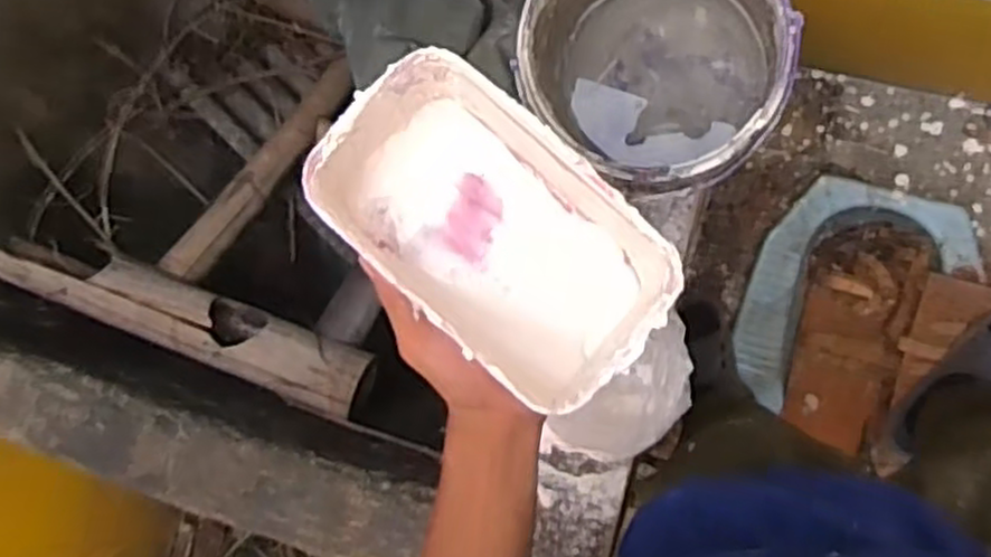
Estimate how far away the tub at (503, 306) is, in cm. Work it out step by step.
Edges: (352, 102), (641, 358)
True span ≈ 21.4 cm
Span in pixels = √((641 − 352)² + (358 − 102)²) = 386 px
Focal length ≈ 830 px
Distance from the camera = focal length × true span / span in pixels = 830 × 21.4 / 386 = 46.0 cm
